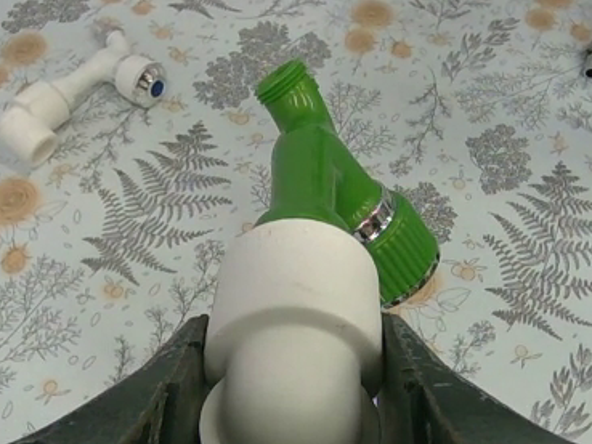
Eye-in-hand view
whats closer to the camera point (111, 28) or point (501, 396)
point (501, 396)
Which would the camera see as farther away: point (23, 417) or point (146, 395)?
point (23, 417)
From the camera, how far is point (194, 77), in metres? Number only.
0.565
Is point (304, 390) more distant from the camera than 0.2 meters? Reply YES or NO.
NO.
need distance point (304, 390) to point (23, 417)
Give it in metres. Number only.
0.357
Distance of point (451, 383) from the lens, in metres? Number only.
0.099
